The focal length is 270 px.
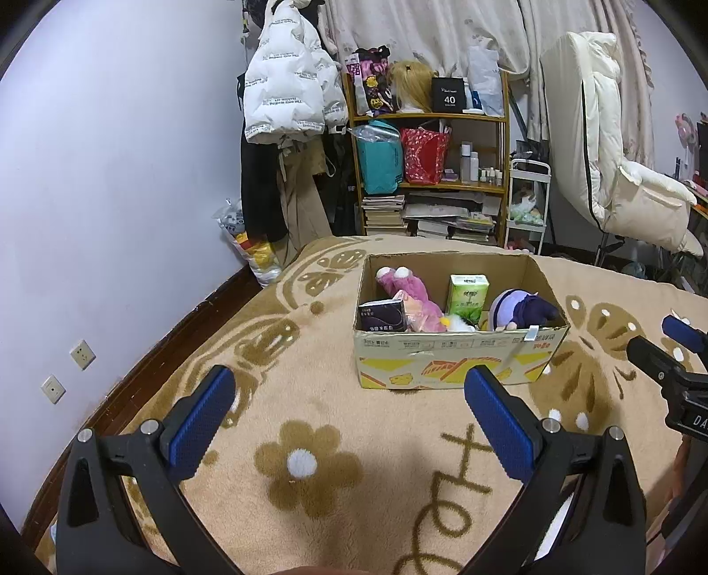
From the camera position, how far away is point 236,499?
0.21 metres

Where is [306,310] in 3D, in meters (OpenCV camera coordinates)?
(-0.074, 0.036, 0.458)

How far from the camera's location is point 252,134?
77.0 cm

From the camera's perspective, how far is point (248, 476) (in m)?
0.23

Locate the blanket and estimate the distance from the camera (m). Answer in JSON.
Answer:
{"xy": [319, 447], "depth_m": 0.265}

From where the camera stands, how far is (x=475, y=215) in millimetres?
1160

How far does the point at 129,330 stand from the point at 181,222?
0.51m

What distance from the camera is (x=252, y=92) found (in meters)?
0.73

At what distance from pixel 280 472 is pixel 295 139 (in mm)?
1125

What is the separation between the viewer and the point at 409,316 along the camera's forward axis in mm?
295

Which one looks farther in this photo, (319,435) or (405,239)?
(405,239)

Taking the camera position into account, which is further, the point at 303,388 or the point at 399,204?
the point at 399,204

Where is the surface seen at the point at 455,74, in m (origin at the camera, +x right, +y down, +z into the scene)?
(0.468, -0.950, 0.859)

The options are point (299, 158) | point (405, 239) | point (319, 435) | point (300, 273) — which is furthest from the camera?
point (299, 158)

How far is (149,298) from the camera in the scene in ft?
2.95

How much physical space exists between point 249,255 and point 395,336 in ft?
3.71

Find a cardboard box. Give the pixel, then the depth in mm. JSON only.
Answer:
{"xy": [460, 358], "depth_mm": 268}

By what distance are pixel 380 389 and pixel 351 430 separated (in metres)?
0.07

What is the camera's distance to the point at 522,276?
34.7 centimetres
